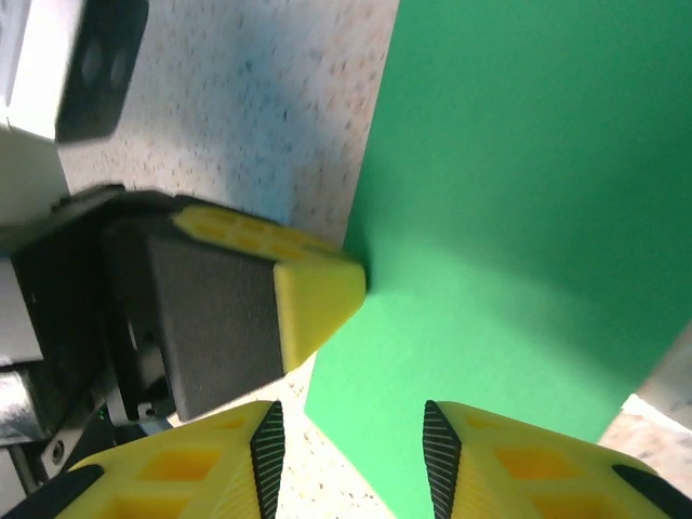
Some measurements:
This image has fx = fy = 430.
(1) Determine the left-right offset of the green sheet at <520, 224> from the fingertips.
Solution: Close to 4.2 cm right.
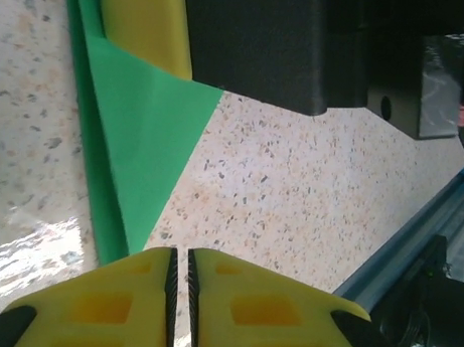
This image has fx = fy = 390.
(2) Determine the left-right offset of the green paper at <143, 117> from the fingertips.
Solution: Close to 1.5 cm left.
